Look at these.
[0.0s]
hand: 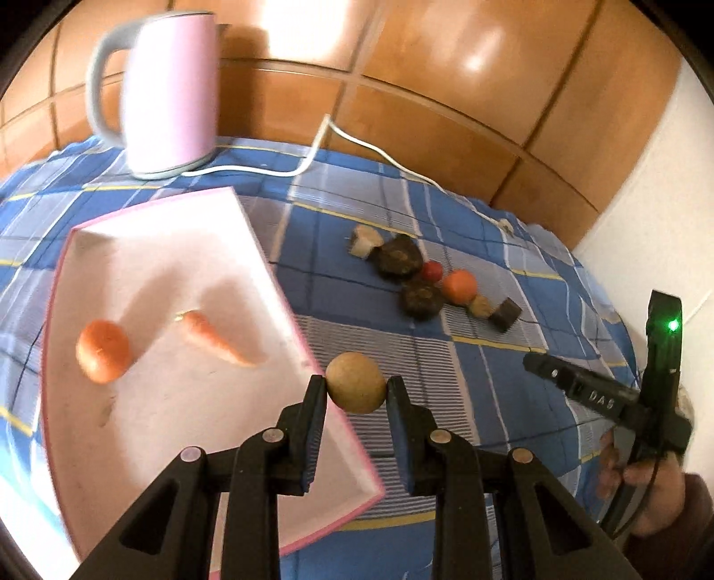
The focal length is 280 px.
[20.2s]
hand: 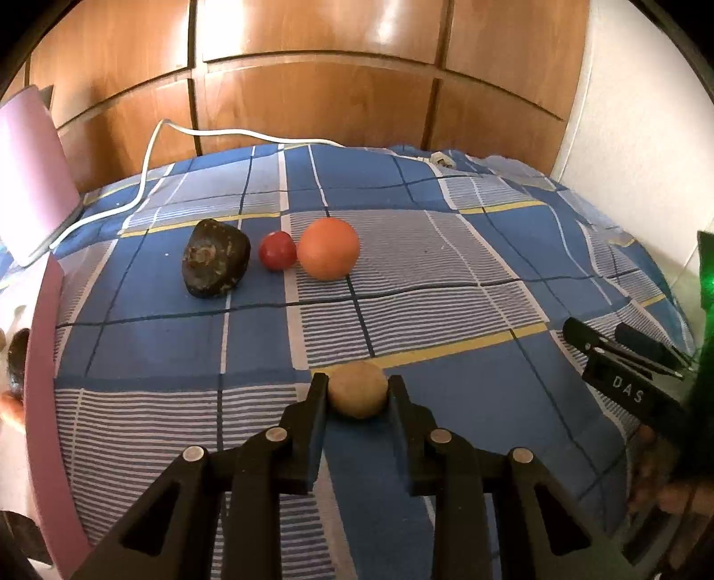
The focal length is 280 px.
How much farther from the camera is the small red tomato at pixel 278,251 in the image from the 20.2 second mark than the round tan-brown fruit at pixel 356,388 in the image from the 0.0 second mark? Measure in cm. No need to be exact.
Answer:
5 cm
